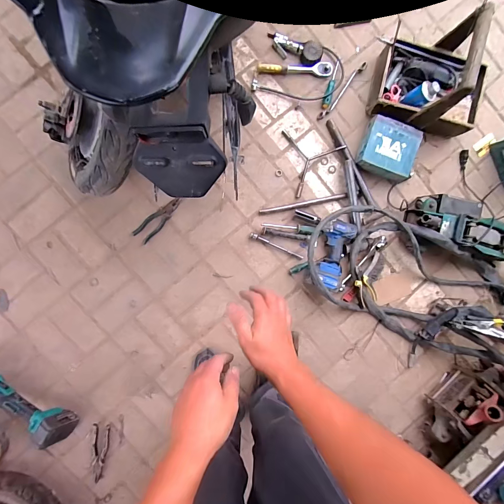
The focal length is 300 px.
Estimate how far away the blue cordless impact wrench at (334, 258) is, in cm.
100.3
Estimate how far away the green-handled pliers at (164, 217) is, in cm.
96.6
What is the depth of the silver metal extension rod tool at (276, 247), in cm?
101.8
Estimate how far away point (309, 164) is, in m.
0.993
